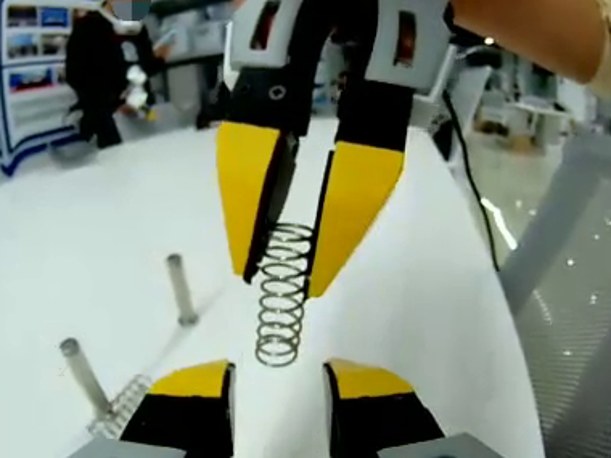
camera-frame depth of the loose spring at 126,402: 169 millimeters
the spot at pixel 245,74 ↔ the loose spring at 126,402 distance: 194 millimeters
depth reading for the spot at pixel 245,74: 104 millimeters
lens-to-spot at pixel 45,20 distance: 1485 millimeters
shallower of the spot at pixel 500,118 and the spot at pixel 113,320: The spot at pixel 113,320
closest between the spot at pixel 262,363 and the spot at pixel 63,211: The spot at pixel 262,363
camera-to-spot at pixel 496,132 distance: 4512 millimeters
